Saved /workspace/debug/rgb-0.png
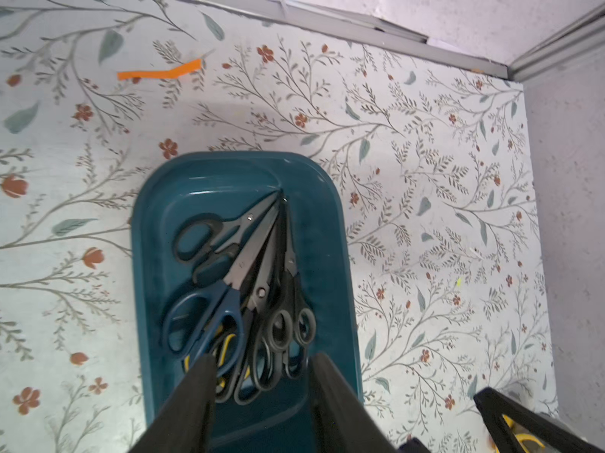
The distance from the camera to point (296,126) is 26.0 cm.
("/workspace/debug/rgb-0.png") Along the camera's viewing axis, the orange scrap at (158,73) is 20.3 cm out.
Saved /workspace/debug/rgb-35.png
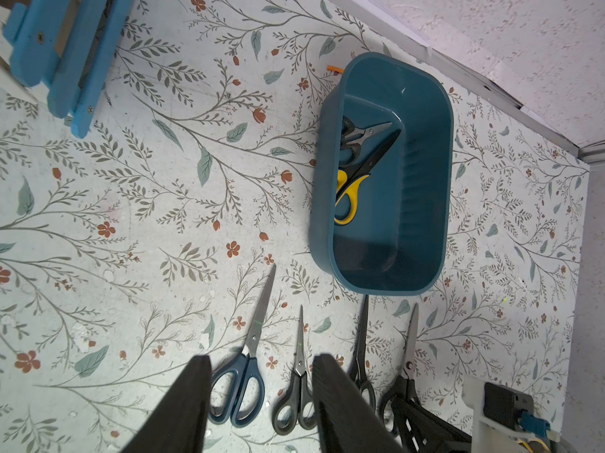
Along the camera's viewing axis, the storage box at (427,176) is 35.6 cm out.
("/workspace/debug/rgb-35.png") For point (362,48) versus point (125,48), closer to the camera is point (125,48).
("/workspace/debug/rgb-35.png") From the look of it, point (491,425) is 26.4 cm from the camera.
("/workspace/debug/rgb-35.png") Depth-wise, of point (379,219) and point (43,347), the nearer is point (43,347).
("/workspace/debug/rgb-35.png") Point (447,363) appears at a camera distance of 39.8 cm.
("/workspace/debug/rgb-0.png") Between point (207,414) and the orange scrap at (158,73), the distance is 23.8 cm.
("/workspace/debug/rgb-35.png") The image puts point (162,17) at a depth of 23.6 cm.
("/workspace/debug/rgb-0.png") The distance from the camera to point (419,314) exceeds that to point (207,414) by 25.2 cm.
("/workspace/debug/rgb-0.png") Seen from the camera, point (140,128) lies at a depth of 19.5 cm.
